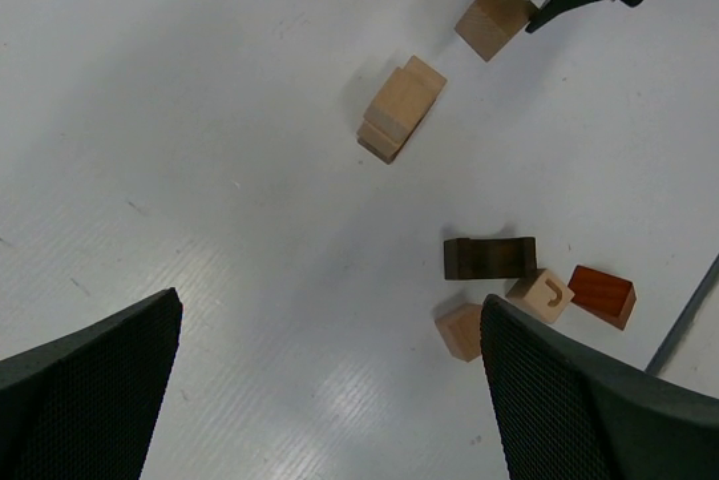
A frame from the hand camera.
Because of the tan cube at x=542, y=295, which side of the frame is the risky lane, left or right?
right

To hold on to the reddish-brown block at x=605, y=295 for as long as possible while panning, which way should the camera go, right or left?
right

